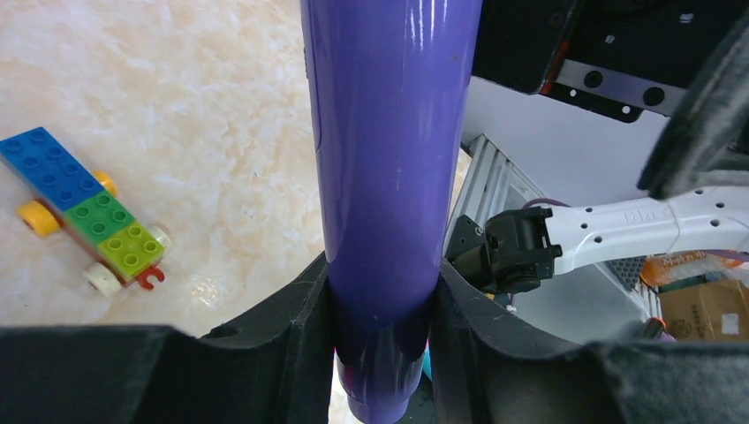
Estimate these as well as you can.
### Distance from the jaw tips to the block toy along the approach axis (metres)? Roughly is fine.
0.10 meters.

### distance left right from fingers to the block toy (metres)? Roughly is fine.
Left: 0.22 meters.

